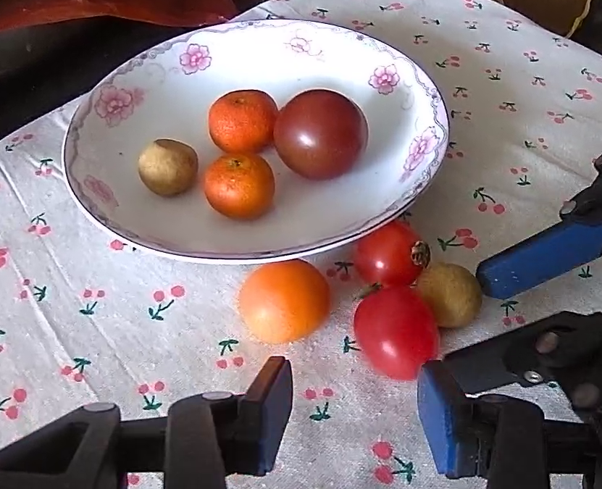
1. Can you tell me whether point 182,466 or point 493,95 is closer to the camera?
Point 182,466.
2. Depth-wise, how much farther is point 386,432 than point 522,432? (in centimeters) No need to be exact.
9 centimetres.
3. In this picture, how far from the camera is point 537,93? (in centimeters) No need to be exact.
31 centimetres.
4. Looking at this photo, what's the depth of point 140,232? (in centimeters) No need to be exact.
21 centimetres.
